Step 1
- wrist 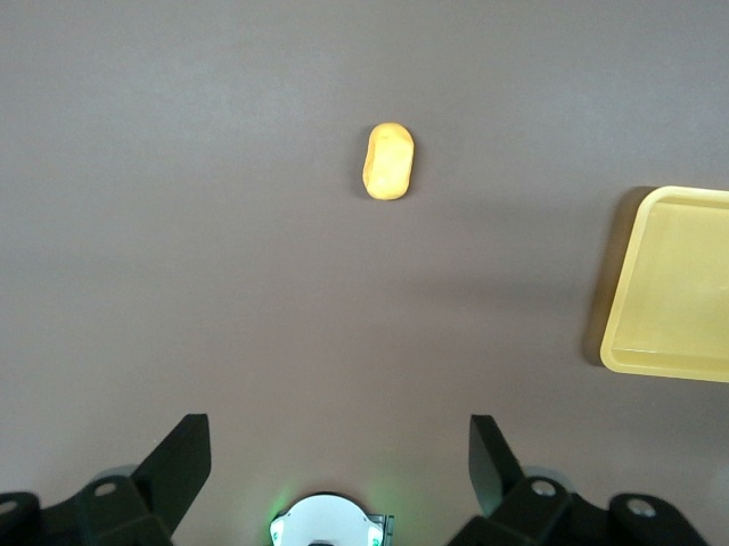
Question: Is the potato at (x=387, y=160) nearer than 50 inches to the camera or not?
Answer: Yes.

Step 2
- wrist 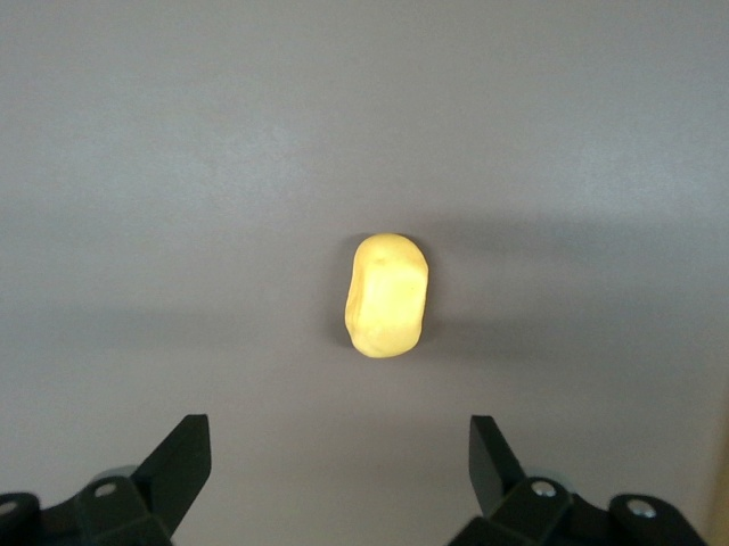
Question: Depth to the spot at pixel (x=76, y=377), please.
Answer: Its depth is about 14.5 inches.

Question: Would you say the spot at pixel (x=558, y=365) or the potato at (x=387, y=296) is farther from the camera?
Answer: The farther one is the spot at pixel (x=558, y=365).

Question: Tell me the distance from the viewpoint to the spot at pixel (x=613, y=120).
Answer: About 12.9 inches from the camera.

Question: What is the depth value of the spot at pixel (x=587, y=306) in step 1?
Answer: About 24.4 inches.

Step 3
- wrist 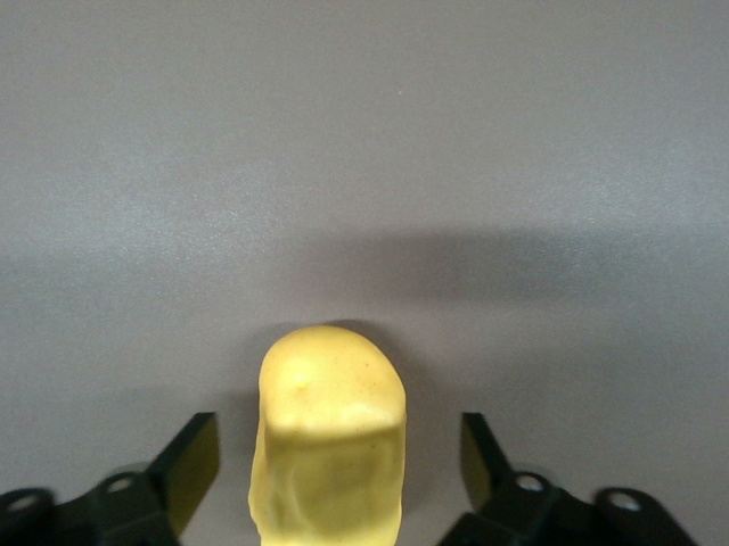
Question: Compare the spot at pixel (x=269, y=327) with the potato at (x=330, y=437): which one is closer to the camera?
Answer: It's the potato at (x=330, y=437).

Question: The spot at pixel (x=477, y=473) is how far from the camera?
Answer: That's 5.0 inches.

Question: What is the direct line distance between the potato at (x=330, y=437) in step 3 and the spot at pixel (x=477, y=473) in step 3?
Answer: My estimate is 1.9 inches.

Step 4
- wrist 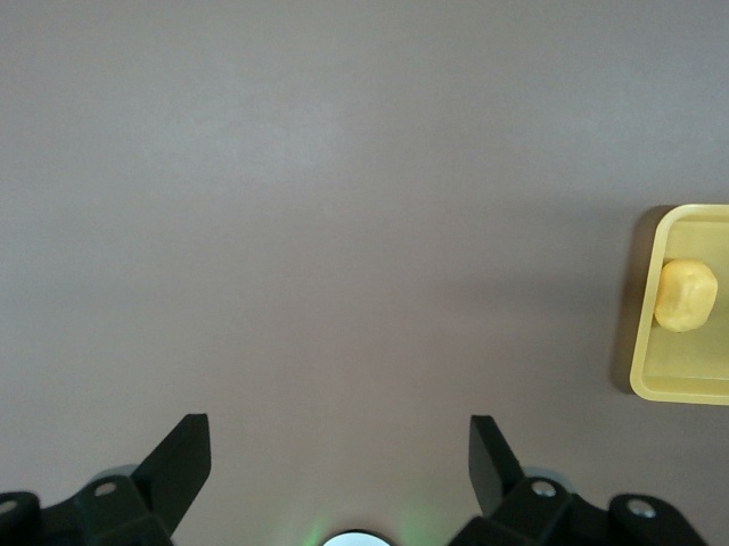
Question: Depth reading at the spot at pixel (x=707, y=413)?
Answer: 23.8 inches from the camera.

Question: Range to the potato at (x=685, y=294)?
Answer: Approximately 20.9 inches.

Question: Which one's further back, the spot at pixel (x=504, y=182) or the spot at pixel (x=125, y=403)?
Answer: Probably the spot at pixel (x=125, y=403).

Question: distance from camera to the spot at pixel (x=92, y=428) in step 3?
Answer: Maybe 7.3 inches.

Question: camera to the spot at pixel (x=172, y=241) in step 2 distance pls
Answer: About 13.7 inches from the camera.

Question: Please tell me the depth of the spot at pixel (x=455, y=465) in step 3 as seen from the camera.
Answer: The depth is 7.4 inches.

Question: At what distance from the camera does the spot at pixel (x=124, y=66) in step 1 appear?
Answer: Looks like 21.6 inches.

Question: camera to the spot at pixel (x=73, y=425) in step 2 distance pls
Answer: 14.8 inches, roughly.

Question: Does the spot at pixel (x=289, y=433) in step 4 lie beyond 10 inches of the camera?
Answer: Yes.

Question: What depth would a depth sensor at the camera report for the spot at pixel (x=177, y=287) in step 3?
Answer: Close to 7.2 inches.

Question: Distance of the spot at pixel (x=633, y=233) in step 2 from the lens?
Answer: Looks like 13.5 inches.

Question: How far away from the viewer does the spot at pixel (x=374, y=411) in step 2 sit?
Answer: 14.5 inches, roughly.

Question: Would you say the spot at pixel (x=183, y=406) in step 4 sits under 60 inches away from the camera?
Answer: Yes.

